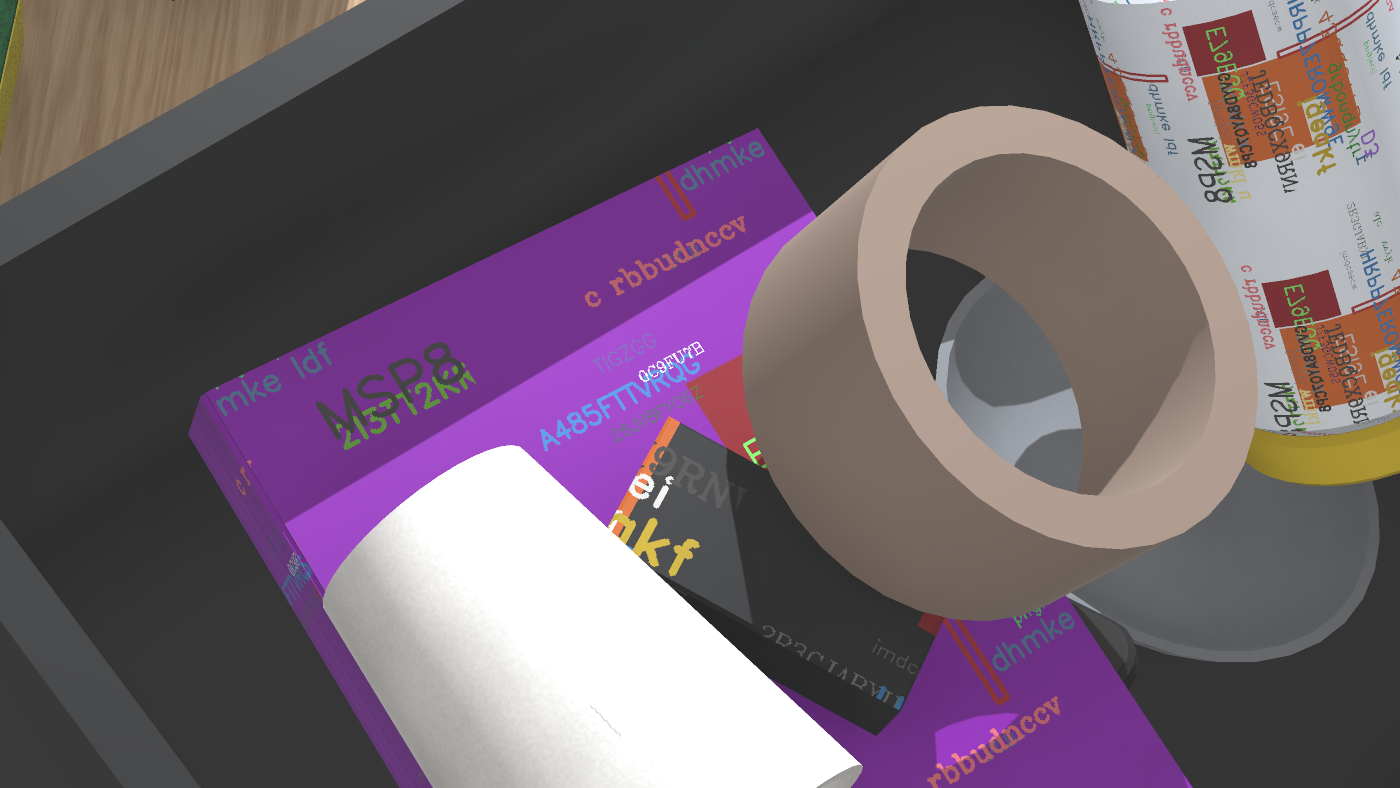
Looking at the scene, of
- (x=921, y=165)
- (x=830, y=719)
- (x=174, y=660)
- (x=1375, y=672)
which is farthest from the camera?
(x=1375, y=672)

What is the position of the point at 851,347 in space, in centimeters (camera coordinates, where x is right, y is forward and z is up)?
(3.0, 50.0, 0.9)

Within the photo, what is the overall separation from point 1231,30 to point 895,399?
137mm

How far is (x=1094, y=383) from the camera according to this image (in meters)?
0.57

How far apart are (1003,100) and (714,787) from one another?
0.34m

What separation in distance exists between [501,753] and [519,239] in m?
0.24

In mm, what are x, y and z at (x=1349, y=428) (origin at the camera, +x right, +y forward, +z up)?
(157, 618, -8)

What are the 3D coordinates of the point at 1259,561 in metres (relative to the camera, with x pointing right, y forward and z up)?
(0.145, 0.660, -0.043)

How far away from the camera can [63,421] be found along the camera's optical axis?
0.56m

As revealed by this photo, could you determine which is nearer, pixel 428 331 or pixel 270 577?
pixel 428 331

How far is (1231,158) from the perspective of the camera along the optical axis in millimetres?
585

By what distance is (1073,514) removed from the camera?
0.50 metres

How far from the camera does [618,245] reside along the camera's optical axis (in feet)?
1.90

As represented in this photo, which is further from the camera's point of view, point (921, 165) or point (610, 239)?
point (610, 239)

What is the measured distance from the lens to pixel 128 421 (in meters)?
0.59

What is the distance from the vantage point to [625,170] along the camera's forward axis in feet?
2.29

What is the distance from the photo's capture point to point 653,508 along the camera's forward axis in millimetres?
535

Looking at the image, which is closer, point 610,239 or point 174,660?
point 610,239

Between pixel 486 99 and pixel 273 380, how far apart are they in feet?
0.28

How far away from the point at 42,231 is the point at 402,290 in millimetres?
180

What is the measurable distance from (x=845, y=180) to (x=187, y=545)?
214mm

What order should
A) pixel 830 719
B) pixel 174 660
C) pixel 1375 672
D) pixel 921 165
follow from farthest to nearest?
1. pixel 1375 672
2. pixel 174 660
3. pixel 830 719
4. pixel 921 165

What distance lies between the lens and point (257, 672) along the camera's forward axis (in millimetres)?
627
